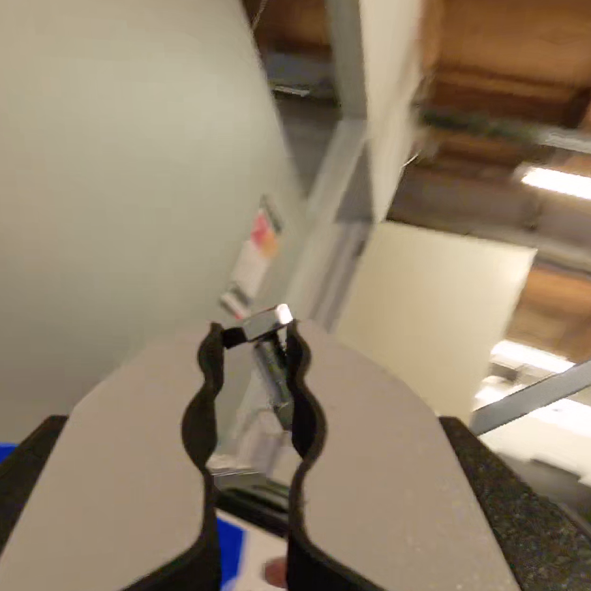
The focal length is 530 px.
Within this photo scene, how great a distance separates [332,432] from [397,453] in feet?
0.038

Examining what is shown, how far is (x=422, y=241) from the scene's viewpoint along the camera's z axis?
3.306m

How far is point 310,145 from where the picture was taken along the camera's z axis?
11.113 feet

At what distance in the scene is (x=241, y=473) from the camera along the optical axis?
178.4 cm

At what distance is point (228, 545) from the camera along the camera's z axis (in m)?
0.591

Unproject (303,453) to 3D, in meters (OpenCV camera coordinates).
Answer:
(0.001, 0.033, 0.104)

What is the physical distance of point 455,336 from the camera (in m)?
3.034

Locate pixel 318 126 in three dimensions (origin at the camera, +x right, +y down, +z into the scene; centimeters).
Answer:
(12.0, -100.9, 350.2)

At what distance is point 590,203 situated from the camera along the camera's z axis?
3628 millimetres

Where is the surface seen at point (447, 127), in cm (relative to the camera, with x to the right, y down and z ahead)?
(87.0, -93.7, 334.0)

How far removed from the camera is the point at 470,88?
3.784 m

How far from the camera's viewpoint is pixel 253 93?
1.547 metres

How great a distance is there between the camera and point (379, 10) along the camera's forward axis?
2204 millimetres
